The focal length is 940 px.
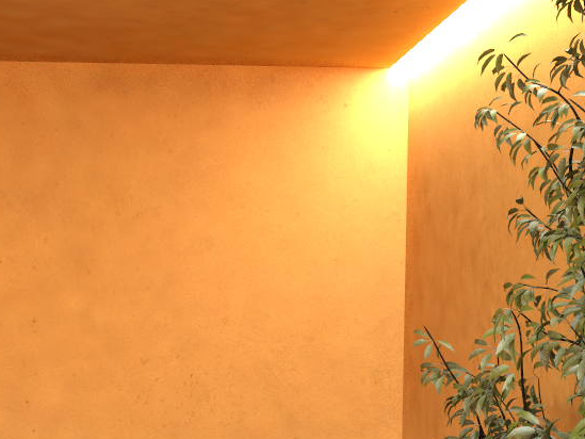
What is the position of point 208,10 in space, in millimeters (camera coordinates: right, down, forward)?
(-417, -1026, 4716)

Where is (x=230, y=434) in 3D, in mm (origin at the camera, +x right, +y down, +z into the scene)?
(-401, 1398, 6066)

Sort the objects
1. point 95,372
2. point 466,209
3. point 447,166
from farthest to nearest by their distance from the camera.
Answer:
point 95,372 > point 447,166 > point 466,209

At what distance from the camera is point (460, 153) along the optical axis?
5043 mm

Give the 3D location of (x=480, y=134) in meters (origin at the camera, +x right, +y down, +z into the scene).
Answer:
(0.91, -0.41, 4.73)

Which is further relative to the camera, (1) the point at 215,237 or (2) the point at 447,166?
(1) the point at 215,237

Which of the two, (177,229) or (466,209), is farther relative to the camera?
(177,229)

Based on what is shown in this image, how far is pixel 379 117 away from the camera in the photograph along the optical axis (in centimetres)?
623

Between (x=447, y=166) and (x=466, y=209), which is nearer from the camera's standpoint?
(x=466, y=209)

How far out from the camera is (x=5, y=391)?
19.4 ft

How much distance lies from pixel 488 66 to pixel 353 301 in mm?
2064

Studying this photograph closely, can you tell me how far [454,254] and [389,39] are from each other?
4.14 ft

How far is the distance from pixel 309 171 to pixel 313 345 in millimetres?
1134

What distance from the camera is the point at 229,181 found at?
6.11 meters

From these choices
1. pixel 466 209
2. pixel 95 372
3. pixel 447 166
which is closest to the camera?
pixel 466 209

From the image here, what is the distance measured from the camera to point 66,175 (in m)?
6.00

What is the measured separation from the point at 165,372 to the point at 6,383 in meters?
1.02

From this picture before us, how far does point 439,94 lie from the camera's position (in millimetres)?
5499

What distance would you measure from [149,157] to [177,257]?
666 millimetres

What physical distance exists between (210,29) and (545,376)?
8.39ft

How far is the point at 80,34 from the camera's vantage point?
5.24 meters

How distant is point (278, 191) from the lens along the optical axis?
20.2 ft

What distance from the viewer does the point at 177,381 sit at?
6040mm
